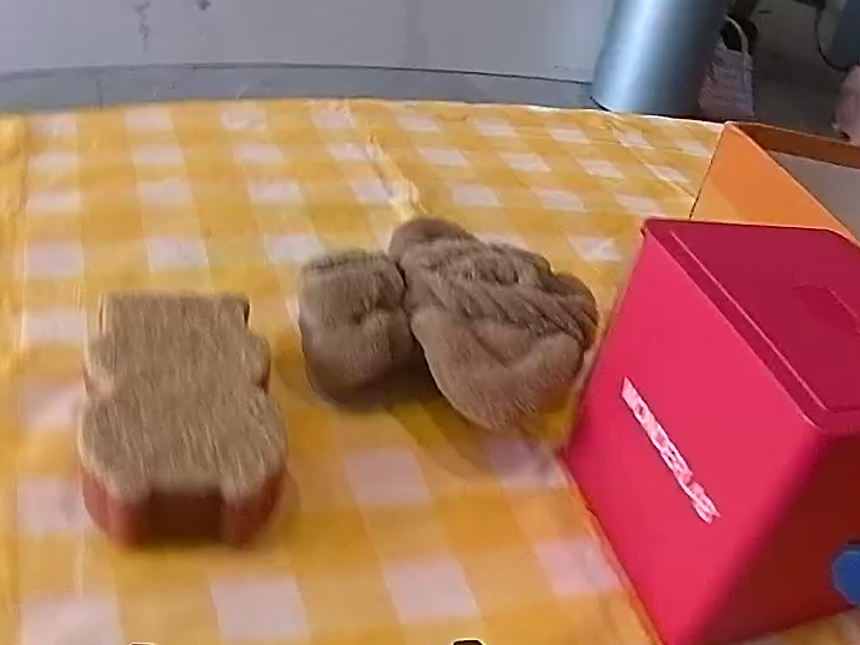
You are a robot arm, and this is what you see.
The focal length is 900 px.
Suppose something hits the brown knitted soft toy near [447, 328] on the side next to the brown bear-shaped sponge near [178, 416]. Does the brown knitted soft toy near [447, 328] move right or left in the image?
right

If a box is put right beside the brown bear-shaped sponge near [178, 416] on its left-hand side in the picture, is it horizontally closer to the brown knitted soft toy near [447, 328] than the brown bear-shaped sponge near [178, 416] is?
no

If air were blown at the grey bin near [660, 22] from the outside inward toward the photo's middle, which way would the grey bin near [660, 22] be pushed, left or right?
left

